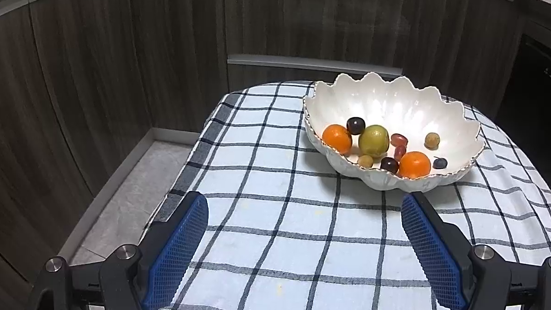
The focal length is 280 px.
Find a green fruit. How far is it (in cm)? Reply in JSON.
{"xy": [375, 139], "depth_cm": 39.0}
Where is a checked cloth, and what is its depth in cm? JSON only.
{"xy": [306, 299], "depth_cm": 22.9}
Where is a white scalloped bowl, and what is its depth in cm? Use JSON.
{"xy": [411, 111], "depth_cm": 50.2}
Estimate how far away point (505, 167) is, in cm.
39.1
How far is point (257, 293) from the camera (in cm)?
23.1
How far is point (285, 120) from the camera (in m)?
0.496
